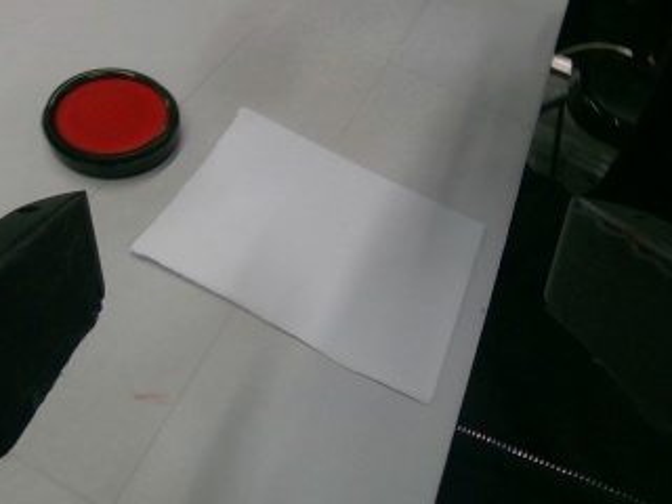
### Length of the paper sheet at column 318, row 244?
15 centimetres end to end.

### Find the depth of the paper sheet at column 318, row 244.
It's about 23 centimetres away.

